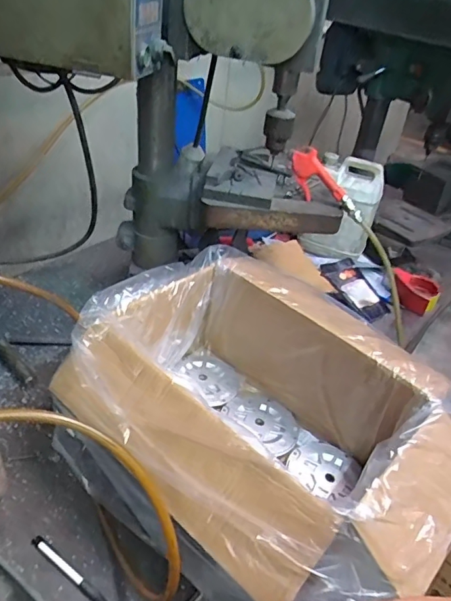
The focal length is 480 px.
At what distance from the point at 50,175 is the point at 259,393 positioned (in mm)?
779

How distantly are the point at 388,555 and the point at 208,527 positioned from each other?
0.19 m

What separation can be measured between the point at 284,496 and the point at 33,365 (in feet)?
1.90

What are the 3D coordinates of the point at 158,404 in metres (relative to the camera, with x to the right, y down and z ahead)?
(-0.086, 0.132, 0.607)

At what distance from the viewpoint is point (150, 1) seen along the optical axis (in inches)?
24.01

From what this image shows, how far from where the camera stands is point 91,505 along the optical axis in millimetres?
706

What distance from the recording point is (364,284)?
45.85 inches

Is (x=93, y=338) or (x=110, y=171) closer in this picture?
(x=93, y=338)

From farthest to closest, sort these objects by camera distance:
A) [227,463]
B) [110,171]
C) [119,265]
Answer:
1. [110,171]
2. [119,265]
3. [227,463]

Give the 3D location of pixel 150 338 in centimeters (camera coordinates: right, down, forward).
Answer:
(-12.7, 6.5, 81.4)

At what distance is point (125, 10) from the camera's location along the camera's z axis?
1.895 ft

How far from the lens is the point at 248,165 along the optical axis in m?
0.93

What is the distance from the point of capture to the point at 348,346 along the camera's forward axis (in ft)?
2.38

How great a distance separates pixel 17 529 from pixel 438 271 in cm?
151.9

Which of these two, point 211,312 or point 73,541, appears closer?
point 73,541

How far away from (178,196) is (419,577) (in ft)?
2.36

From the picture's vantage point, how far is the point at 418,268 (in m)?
1.56

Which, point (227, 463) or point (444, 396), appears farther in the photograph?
point (444, 396)

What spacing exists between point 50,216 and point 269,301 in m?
0.78

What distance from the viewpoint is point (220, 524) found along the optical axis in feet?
1.74

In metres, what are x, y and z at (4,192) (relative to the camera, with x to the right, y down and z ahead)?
(-0.580, -0.283, 1.252)

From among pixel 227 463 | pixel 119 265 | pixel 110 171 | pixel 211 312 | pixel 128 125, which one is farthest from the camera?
pixel 110 171

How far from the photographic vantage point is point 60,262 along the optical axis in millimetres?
1199
